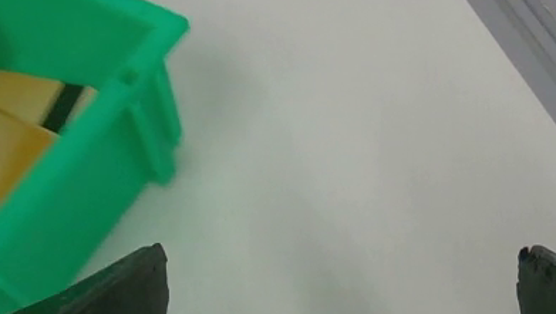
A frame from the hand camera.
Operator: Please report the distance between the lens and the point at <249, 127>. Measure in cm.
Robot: 31.6 centimetres
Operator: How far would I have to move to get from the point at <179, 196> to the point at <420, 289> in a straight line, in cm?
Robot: 11.9 centimetres
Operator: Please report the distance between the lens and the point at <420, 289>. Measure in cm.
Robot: 26.8 centimetres
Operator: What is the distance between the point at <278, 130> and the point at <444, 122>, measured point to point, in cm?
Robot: 8.7 centimetres
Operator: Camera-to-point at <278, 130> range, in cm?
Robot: 31.4 centimetres
